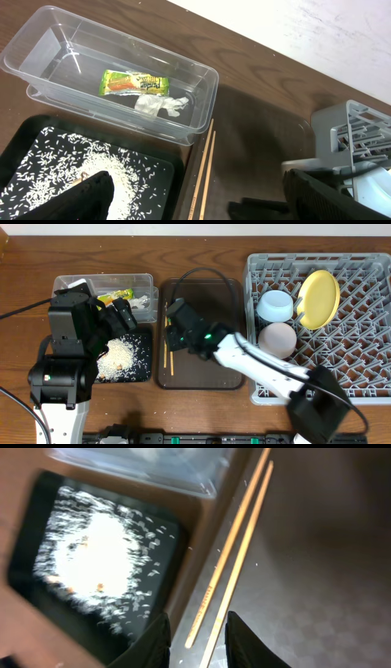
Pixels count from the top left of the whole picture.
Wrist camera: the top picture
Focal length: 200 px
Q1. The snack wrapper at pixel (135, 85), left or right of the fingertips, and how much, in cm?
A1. Close to 13 centimeters left.

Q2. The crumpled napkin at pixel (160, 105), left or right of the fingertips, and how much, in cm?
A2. Close to 7 centimeters left.

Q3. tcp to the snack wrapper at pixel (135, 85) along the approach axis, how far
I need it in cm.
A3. Approx. 32 centimeters.

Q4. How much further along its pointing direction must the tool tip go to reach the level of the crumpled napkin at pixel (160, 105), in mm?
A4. Looks like 295 millimeters.

